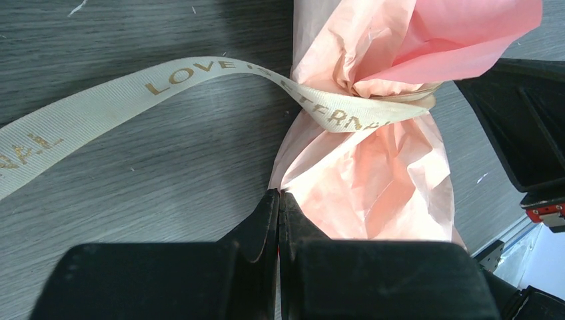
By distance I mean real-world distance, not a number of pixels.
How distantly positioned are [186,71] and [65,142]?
63mm

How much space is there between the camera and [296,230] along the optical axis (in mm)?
90

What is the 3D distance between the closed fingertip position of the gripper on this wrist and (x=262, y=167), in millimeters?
47

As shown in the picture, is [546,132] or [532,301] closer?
[546,132]

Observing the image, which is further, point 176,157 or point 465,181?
point 465,181

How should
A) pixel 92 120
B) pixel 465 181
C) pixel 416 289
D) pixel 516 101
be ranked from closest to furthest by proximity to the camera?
pixel 416 289 < pixel 92 120 < pixel 516 101 < pixel 465 181

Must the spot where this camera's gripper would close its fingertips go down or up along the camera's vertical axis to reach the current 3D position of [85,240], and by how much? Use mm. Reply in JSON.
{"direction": "down", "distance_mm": 23}

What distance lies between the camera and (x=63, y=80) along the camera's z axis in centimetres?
12.3

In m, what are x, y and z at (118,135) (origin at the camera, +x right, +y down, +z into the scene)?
(-0.081, -0.012, 0.142)

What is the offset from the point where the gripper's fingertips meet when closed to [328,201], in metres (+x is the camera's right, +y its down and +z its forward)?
(0.031, 0.006, 0.021)

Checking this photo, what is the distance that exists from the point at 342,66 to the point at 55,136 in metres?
0.129

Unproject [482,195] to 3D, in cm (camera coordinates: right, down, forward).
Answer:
(28.3, 4.8, 40.3)

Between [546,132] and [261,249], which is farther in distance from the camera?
[546,132]

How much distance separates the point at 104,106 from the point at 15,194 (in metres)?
0.056

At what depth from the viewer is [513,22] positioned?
0.355ft

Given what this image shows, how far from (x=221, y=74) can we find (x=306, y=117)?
0.051m

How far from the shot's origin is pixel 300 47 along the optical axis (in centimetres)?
12.1

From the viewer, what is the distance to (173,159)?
15.9 centimetres

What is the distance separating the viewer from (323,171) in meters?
0.157

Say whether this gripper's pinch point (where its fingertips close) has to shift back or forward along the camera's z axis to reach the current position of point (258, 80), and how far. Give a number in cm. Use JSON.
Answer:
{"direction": "forward", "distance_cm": 2.1}

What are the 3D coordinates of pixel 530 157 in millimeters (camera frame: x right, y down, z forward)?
(134, -2, 153)

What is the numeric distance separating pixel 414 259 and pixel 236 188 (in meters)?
0.162

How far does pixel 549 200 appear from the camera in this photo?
0.139m

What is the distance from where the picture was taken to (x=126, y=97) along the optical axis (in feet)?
0.433

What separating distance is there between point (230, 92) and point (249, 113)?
18 millimetres

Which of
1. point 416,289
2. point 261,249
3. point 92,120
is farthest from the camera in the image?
point 92,120

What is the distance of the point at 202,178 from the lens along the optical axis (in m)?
0.173
